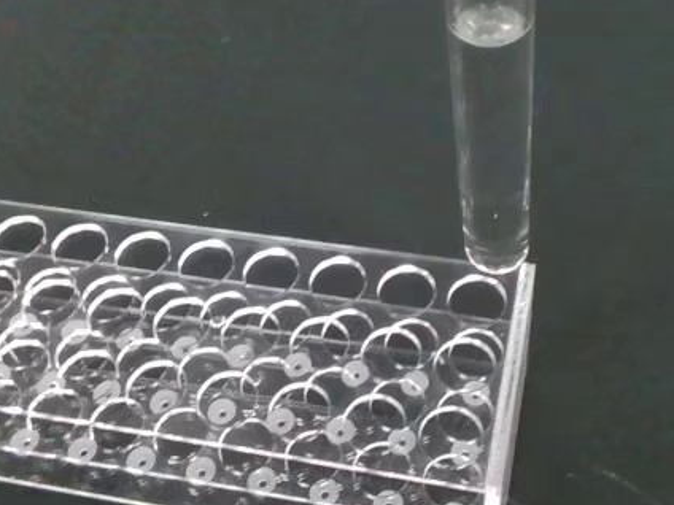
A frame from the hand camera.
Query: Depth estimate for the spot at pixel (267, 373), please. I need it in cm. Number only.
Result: 38.7
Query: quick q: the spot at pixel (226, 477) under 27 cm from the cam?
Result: No.
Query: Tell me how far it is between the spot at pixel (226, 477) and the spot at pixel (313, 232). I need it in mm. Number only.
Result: 118
